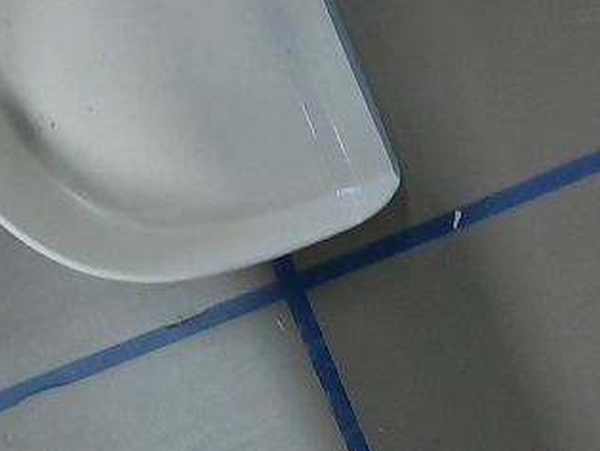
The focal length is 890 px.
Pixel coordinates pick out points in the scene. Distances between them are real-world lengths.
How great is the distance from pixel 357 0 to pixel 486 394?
0.196 meters

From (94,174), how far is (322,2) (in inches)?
4.97

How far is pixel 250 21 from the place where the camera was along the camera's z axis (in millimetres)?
391

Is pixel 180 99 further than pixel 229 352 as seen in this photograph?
No

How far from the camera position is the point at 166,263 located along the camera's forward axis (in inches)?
14.75

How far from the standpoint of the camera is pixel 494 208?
0.418 m

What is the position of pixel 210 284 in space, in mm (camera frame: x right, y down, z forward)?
(-42, 28, 418)

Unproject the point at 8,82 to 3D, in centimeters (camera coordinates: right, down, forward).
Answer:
(-12.8, -6.3, 38.8)

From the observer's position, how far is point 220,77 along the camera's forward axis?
0.395 metres

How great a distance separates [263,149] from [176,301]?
0.083 m

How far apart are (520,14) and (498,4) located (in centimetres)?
1.1

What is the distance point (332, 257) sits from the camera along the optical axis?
418mm

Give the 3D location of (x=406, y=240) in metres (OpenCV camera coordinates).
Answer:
(0.049, 0.007, 0.419)

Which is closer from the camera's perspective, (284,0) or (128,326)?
(284,0)

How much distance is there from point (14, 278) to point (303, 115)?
6.09 inches

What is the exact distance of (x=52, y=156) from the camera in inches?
15.63

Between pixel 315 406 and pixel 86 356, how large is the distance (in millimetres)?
113

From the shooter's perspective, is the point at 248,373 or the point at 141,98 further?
the point at 248,373

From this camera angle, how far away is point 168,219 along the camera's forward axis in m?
0.406

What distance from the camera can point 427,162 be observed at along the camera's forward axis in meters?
0.412

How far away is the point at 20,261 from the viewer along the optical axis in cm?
40.9
